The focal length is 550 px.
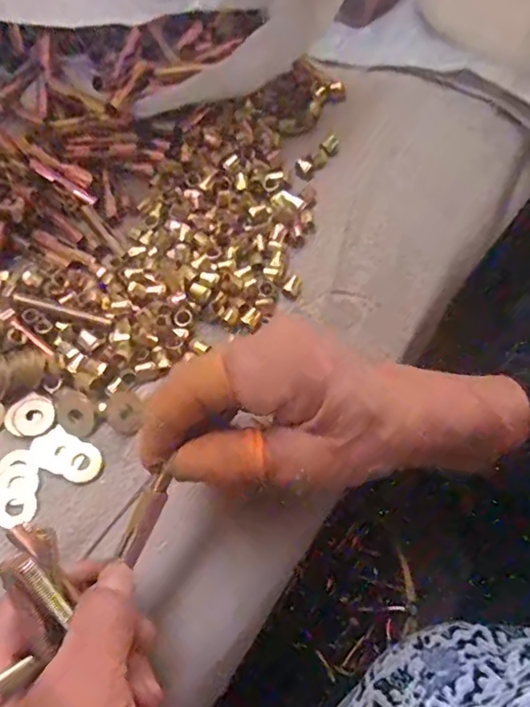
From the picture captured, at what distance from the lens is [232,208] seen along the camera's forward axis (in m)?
0.351

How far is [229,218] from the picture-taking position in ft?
1.141

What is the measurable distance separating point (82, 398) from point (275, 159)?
0.198 meters

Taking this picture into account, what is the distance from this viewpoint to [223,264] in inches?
13.24

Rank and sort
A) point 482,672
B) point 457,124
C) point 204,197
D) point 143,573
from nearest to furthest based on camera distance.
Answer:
point 143,573 < point 482,672 < point 204,197 < point 457,124

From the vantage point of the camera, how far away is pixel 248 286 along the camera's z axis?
32.7cm

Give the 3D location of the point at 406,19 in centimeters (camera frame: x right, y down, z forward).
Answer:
(9.9, -22.8, 42.8)

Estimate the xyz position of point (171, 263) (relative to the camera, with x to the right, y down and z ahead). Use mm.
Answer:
(-54, -49, 327)

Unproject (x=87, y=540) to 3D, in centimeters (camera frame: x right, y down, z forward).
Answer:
(-8.5, 9.0, 25.2)

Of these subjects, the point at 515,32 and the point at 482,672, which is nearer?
the point at 482,672

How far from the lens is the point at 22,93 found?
15.29 inches

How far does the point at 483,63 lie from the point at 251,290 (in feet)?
0.772

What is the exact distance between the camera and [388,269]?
0.348m

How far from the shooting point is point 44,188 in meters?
0.357

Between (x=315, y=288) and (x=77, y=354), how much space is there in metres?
0.141

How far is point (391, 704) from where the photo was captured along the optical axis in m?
0.282

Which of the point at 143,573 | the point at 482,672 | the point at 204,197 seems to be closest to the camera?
the point at 143,573

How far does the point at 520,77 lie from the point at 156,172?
0.250 meters

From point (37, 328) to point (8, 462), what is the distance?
0.075m

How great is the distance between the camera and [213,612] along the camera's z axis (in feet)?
0.839

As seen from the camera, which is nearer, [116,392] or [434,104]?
[116,392]

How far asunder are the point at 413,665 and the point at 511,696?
71 mm

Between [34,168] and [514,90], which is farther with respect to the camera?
[514,90]
